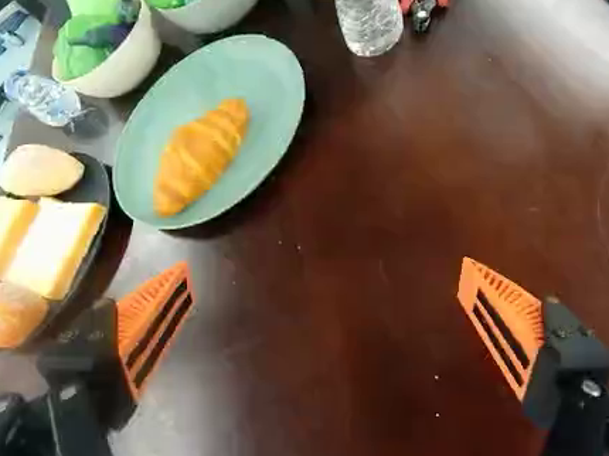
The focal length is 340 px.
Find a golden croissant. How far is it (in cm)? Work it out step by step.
Position in the image: (200, 150)
Edge pixels: (155, 207), (239, 99)
Size in the image = √((239 − 155)² + (207 − 99)²) = 137 px
Actual size ≈ 13.8 cm
Distance = focal length × actual size ÷ size in the image = 340 × 13.8 ÷ 137 = 34.2 cm
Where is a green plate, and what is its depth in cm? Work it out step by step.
Position in the image: (252, 68)
Edge pixels: (128, 213), (290, 51)
Size in the image = √((290 − 128)² + (213 − 51)²) = 229 px
Actual size ≈ 24.7 cm
Distance = focal length × actual size ÷ size in the image = 340 × 24.7 ÷ 229 = 36.7 cm
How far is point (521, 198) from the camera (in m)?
0.237
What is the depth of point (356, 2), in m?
0.295
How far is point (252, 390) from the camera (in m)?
0.250
